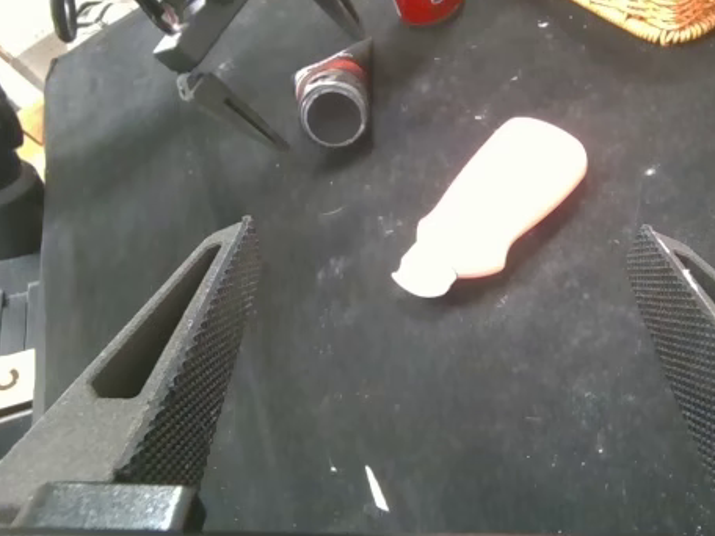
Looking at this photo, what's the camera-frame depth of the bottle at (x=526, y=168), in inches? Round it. Around 11 inches.
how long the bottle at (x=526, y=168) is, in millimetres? About 118 millimetres.
